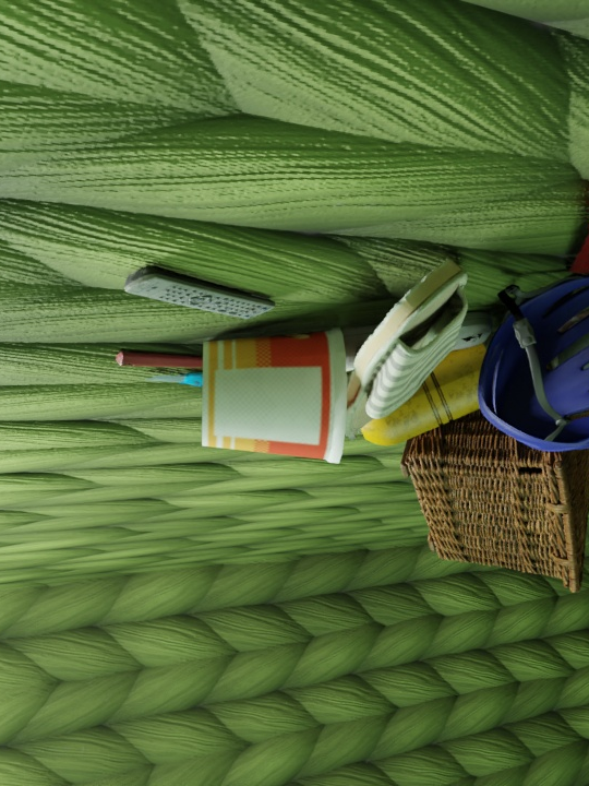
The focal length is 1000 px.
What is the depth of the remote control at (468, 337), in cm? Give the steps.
Edge pixels: (344, 349), (492, 329)
Real size across the line of sight ~ 14.5 cm
Apparent size = sqrt((492 - 344)**2 + (349 - 329)**2) = 149 px
Distance = focal length * real size / apparent size = 1000 * 14.5 / 149 = 97.3 cm
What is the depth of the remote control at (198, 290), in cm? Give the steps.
Edge pixels: (127, 276), (268, 311)
Real size across the line of sight ~ 11.2 cm
Apparent size = sqrt((268 - 127)**2 + (311 - 276)**2) = 145 px
Distance = focal length * real size / apparent size = 1000 * 11.2 / 145 = 77.2 cm
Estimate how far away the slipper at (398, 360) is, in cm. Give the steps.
Edge pixels: (466, 283), (344, 428)
Real size across the line of sight ~ 16.7 cm
Apparent size = sqrt((466 - 344)**2 + (428 - 283)**2) = 189 px
Distance = focal length * real size / apparent size = 1000 * 16.7 / 189 = 88.4 cm
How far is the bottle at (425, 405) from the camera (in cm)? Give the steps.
Edge pixels: (369, 442), (485, 347)
Real size across the line of sight ~ 15.6 cm
Apparent size = sqrt((485 - 369)**2 + (442 - 347)**2) = 150 px
Distance = focal length * real size / apparent size = 1000 * 15.6 / 150 = 104.0 cm
